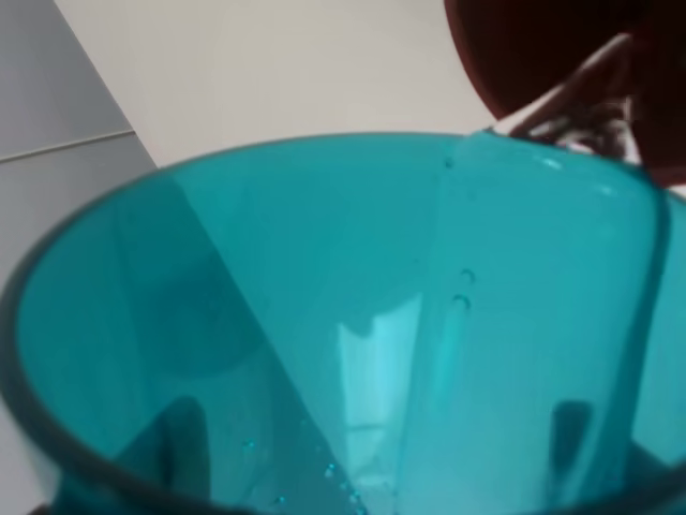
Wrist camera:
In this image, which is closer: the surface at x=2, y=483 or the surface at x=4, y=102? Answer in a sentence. From the camera's viewpoint, the closer of the surface at x=2, y=483 and the surface at x=4, y=102 is the surface at x=2, y=483.
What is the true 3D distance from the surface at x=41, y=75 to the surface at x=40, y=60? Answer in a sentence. The surface at x=41, y=75 and the surface at x=40, y=60 are 16 millimetres apart.
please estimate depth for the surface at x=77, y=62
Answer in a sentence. The surface at x=77, y=62 appears at a camera distance of 635 millimetres.
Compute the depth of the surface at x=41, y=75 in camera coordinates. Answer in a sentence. From where the picture was taken, the surface at x=41, y=75 is about 618 millimetres away.
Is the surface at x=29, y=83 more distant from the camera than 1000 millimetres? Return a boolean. false
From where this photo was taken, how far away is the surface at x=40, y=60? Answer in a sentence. The camera is separated from the surface at x=40, y=60 by 621 millimetres.
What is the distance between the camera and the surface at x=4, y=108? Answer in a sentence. The surface at x=4, y=108 appears at a camera distance of 589 millimetres.
